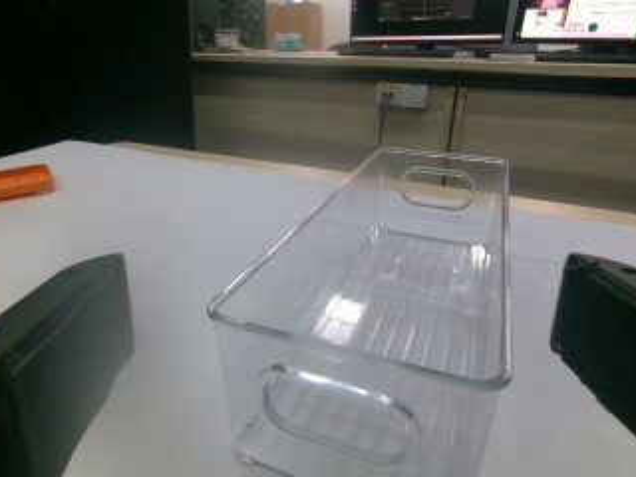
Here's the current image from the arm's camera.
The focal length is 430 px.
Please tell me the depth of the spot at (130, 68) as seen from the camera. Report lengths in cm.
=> 144 cm
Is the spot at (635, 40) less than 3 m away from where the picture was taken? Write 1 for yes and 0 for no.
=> 1
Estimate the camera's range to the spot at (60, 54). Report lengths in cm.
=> 137 cm
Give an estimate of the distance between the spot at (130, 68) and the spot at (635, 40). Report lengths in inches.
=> 67 in
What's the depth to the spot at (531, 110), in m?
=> 1.40 m
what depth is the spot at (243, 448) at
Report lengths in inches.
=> 7 in
